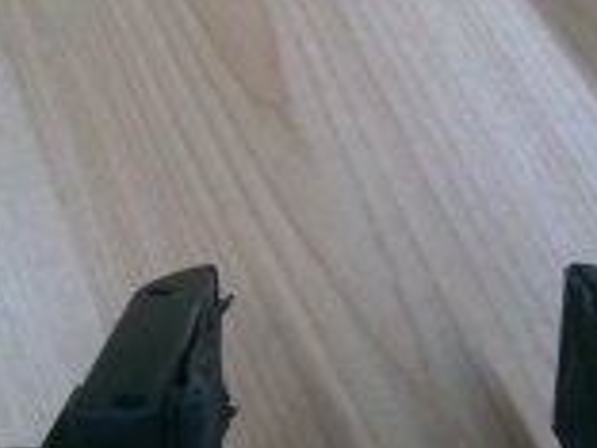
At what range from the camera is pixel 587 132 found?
0.442 ft

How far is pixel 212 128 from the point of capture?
14.0 centimetres

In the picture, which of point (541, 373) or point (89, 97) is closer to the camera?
point (541, 373)

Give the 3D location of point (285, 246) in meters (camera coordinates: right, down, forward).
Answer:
(-0.002, 0.004, 0.130)

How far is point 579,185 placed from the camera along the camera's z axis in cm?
13.1

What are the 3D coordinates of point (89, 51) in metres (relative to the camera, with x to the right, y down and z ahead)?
(-0.036, -0.030, 0.148)

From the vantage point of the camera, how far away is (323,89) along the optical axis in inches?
5.58

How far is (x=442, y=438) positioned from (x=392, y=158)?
4.5cm

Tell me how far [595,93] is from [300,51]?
5.0cm

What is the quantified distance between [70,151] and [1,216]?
0.01 meters

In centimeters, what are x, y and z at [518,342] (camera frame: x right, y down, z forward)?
(3.2, 1.8, 12.1)

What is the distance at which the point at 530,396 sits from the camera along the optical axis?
11.7 centimetres

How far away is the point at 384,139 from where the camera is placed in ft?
0.45

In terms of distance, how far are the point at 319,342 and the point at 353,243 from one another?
0.055ft

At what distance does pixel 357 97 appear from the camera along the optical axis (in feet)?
0.46

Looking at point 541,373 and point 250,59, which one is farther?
point 250,59

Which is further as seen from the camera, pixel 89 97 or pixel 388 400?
pixel 89 97

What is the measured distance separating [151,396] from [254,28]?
0.302ft

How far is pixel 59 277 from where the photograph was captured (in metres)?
0.13

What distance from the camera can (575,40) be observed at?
0.14 metres

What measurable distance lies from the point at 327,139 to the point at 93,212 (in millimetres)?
39
